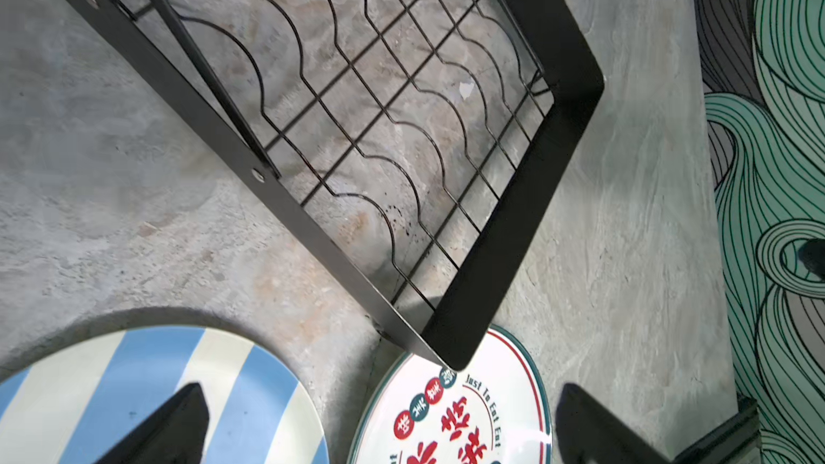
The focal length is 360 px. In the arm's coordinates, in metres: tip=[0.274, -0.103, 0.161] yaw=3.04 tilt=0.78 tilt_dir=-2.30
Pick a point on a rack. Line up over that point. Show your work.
Rack: pixel (521, 218)
Spot straight below the gripper: (258, 307)
Gap right in the image ≈ 0.176 m
Gap up in the image ≈ 0.053 m
Image right, in the arm's axes = (cos(yaw), sin(yaw)) = (cos(3.04), sin(3.04)) = (-0.995, 0.101)
Image up, in the arm's axes = (-sin(yaw), cos(yaw)) = (-0.101, -0.995)
Move = gap right * image right + gap up * image up = 0.176 * (-0.995, 0.101) + 0.053 * (-0.101, -0.995) = (-0.180, -0.035) m
New position = tip + move = (0.274, -0.103) + (-0.180, -0.035) = (0.094, -0.138) m
Length of the move = sqrt((-0.180)^2 + (-0.035)^2) = 0.183 m
Already lined up (within 0.02 m)? 0.183 >= 0.02, so no
